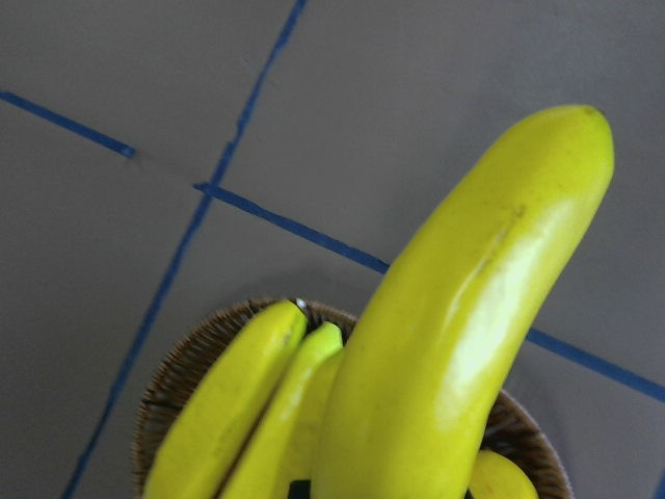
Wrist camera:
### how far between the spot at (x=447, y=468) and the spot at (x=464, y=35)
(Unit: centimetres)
35.8cm

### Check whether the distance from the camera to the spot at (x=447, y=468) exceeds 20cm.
No

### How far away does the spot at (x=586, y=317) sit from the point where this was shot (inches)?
13.8in

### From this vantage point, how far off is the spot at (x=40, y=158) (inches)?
18.4in

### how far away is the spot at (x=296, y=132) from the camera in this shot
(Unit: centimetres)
41.7cm

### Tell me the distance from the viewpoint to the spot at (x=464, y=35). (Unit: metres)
0.399m

